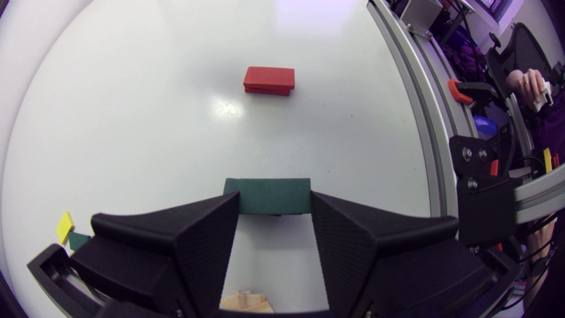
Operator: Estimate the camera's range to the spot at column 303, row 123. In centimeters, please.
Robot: around 17.4 centimeters
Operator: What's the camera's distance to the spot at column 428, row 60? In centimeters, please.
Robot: around 17.2 centimeters
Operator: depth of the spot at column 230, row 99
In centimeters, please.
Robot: around 18.0 centimeters
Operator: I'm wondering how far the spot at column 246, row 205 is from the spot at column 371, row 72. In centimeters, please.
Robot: around 19.4 centimeters
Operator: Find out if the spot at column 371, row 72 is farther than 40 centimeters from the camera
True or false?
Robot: false
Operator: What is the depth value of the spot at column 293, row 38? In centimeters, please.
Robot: around 21.5 centimeters
